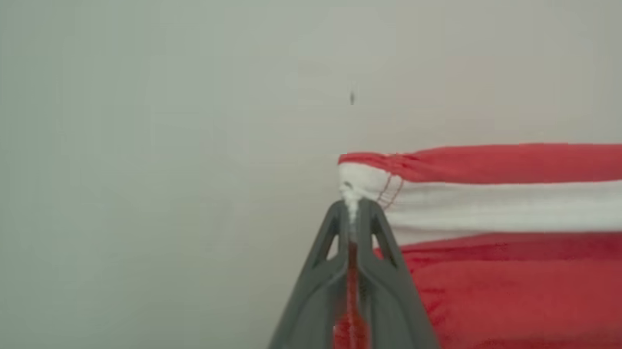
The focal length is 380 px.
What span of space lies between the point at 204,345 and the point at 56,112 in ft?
0.741

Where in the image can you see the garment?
(585, 307)

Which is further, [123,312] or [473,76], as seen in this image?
[123,312]

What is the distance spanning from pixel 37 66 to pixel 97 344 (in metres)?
0.230

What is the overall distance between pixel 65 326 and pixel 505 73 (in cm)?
39.9

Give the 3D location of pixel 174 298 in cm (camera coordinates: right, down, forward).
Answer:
(-11.3, 10.4, 30.9)

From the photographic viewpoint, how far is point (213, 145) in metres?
0.258

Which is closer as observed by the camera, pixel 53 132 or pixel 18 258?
pixel 53 132

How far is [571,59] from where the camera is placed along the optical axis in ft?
0.852

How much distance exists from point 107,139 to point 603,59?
14.13 inches

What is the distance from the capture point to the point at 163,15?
22.3 cm

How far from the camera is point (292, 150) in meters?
0.266

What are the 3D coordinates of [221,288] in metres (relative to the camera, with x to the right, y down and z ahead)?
(-0.075, 0.096, 0.311)

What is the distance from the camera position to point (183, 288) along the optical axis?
30.5cm

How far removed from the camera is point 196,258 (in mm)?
295

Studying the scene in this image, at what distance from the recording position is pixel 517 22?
9.65 inches

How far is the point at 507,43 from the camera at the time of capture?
25.0 centimetres

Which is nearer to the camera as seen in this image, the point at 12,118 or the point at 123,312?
the point at 12,118
